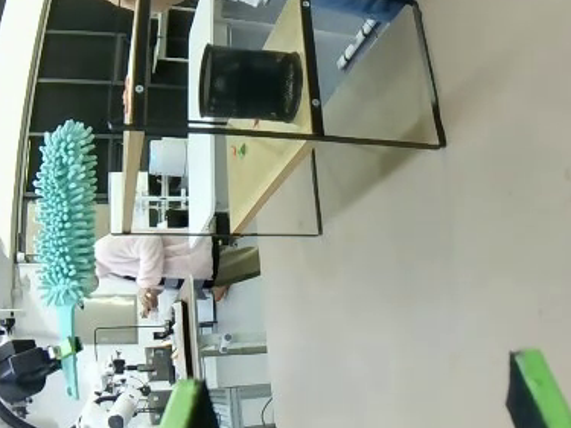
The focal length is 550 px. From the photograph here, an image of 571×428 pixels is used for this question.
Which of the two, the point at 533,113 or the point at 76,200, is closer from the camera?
the point at 533,113

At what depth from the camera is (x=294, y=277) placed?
108.7 centimetres

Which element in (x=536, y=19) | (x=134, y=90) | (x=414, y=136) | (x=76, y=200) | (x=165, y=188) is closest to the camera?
(x=536, y=19)

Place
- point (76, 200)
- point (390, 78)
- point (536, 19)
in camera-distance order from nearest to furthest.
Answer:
point (536, 19) < point (390, 78) < point (76, 200)

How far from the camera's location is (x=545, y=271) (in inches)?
17.39

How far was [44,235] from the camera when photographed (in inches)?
30.86

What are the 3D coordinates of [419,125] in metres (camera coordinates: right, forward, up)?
(0.162, 0.647, 0.108)

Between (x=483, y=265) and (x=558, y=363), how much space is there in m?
0.138

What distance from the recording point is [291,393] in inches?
44.20

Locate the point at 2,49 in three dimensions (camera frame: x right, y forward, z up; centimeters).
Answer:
(-348.6, 585.6, 195.8)

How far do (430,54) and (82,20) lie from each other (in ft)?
22.580

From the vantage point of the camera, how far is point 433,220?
0.622 m

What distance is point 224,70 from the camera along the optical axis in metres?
0.576

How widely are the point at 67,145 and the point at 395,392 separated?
0.597 m

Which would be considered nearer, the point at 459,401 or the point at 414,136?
the point at 459,401

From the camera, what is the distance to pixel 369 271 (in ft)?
2.551

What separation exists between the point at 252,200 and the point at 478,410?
1.375ft

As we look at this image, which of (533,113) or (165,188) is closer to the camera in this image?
(533,113)

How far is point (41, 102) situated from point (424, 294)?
6524 mm

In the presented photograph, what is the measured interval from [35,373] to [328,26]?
2.183m

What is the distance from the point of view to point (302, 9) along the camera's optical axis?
1.916ft

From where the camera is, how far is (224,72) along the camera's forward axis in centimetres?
57.6

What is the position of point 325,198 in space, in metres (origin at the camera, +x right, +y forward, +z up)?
(0.068, 0.939, 0.026)
